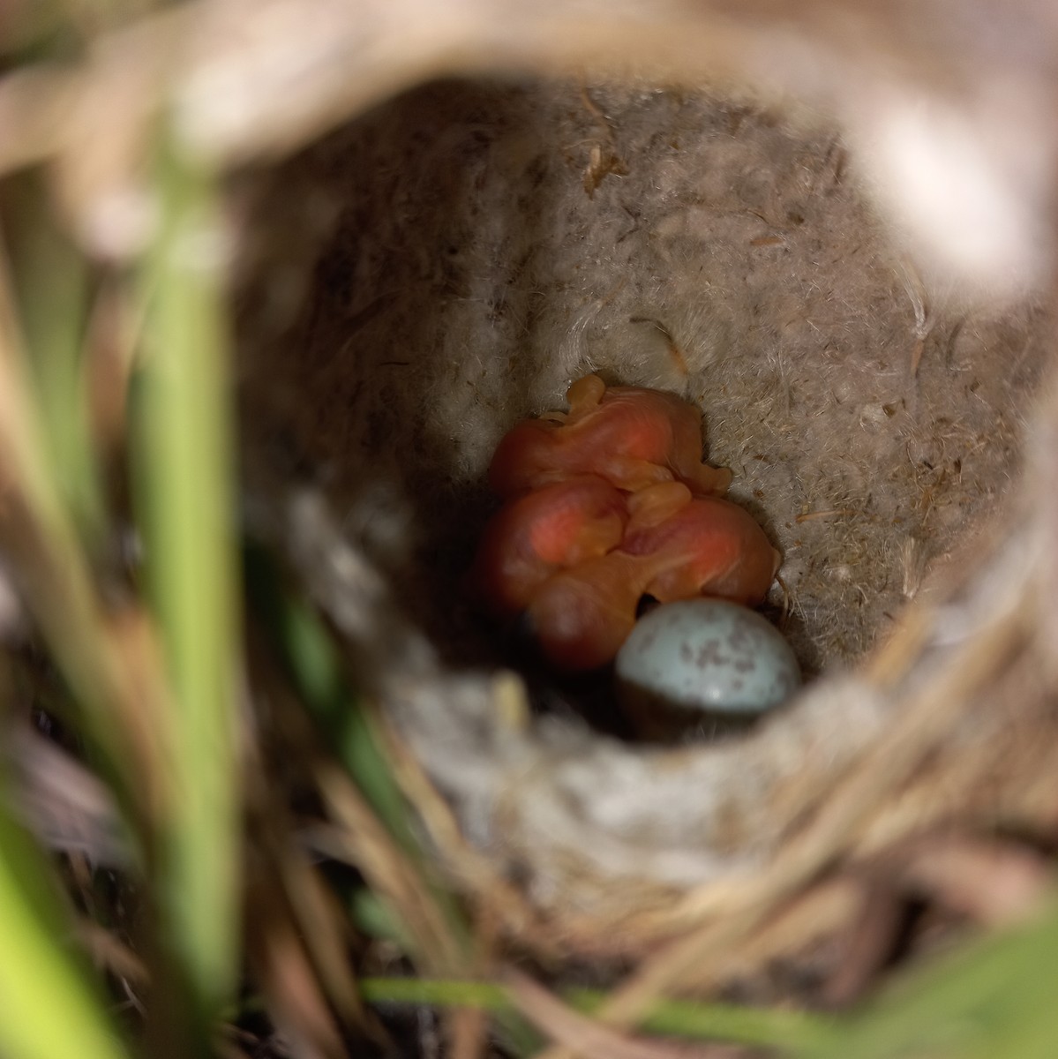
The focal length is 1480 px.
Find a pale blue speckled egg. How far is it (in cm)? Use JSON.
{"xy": [708, 661], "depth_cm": 15.1}
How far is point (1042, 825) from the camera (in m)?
0.10
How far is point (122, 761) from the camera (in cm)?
10.4
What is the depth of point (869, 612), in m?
0.18
